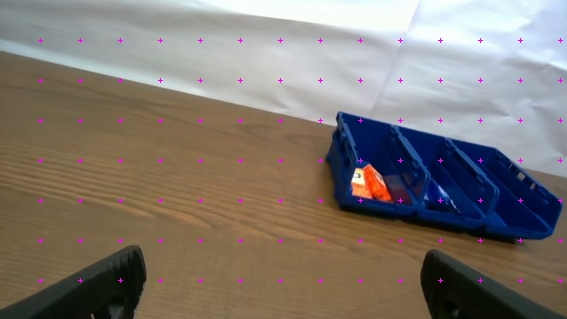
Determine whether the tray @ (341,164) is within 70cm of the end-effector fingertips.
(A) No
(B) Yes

B

